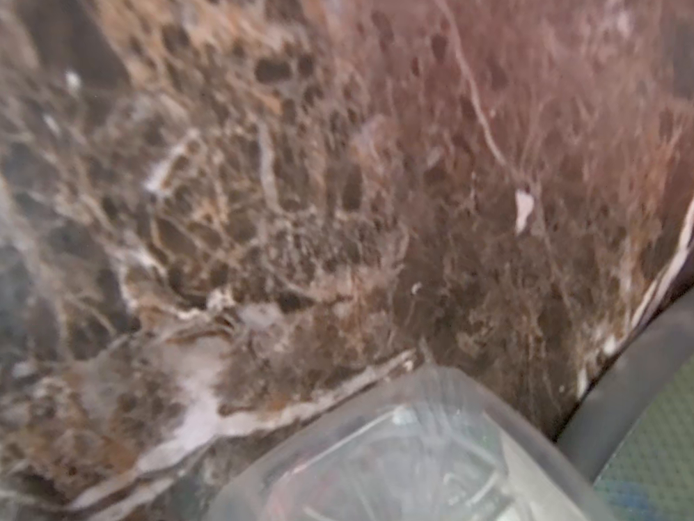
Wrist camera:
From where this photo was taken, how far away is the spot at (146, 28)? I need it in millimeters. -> 71 millimeters
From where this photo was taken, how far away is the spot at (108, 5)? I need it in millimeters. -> 68 millimeters
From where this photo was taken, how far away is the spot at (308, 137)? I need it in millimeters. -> 83 millimeters
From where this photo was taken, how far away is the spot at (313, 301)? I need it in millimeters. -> 93 millimeters
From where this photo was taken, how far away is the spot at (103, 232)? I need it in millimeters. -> 75 millimeters
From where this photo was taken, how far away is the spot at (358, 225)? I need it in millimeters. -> 92 millimeters
